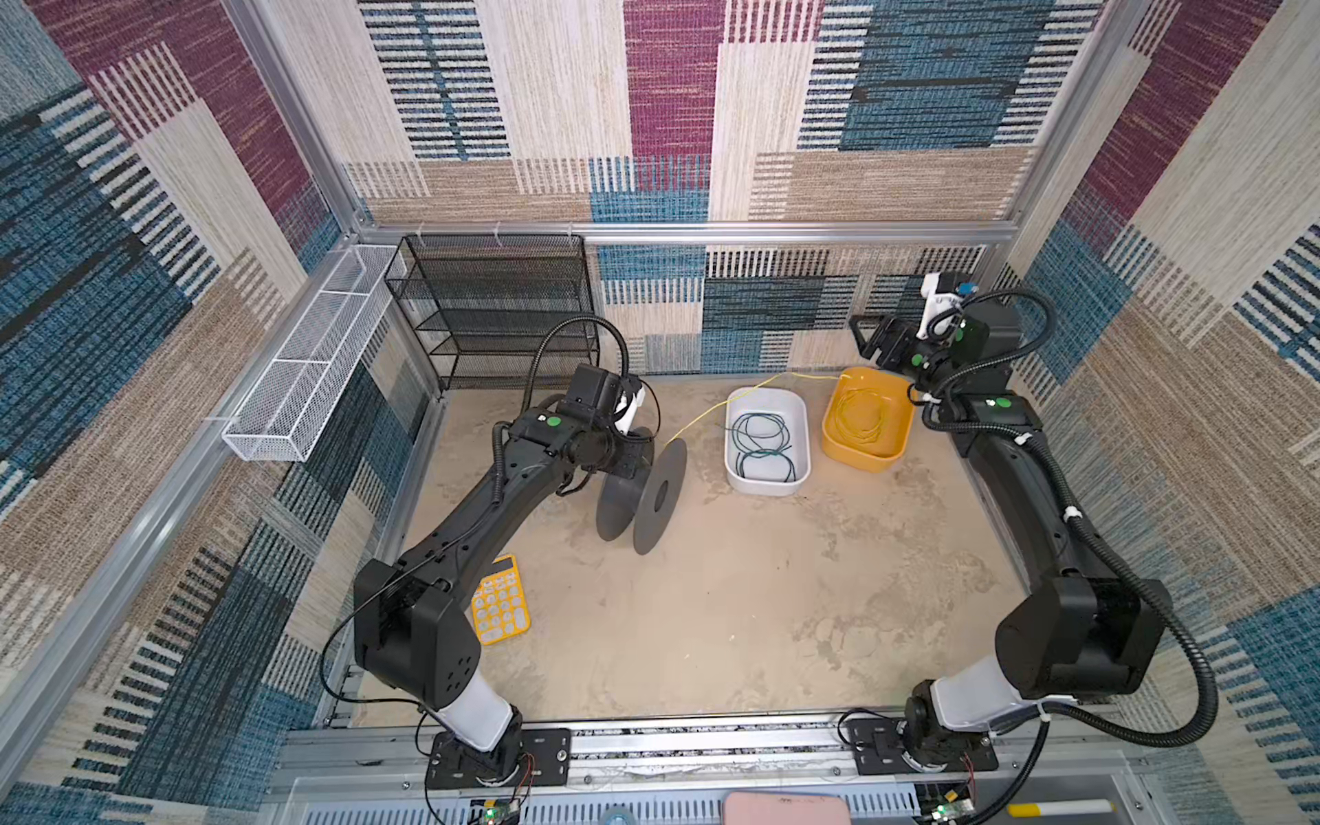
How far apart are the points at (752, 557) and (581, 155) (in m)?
0.761
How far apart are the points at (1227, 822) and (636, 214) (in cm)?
119.7
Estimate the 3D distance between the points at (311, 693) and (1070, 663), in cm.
99.9
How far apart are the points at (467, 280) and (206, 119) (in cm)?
45.1
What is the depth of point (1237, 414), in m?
0.607
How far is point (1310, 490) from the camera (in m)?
0.542
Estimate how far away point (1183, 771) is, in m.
0.690
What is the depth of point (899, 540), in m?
0.972
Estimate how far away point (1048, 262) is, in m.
0.912
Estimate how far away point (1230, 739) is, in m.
0.630
